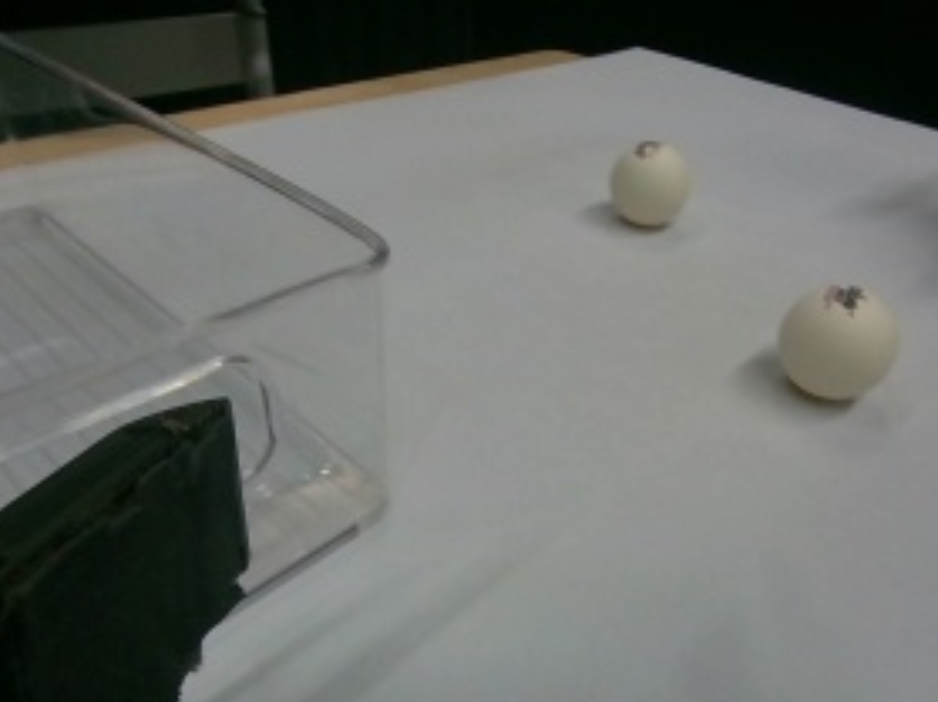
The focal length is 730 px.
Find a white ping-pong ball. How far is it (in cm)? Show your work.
Pixel: (838, 334)
Endpoints: (796, 382), (880, 299)
Apparent size = sqrt((880 - 796)^2 + (382 - 299)^2) = 118 px
Real size ≈ 3.8 cm
Depth = focal length * real size / apparent size = 730 * 3.8 / 118 = 23.5 cm
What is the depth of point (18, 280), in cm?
27.6
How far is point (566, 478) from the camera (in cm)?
22.0
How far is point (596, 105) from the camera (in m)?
0.530
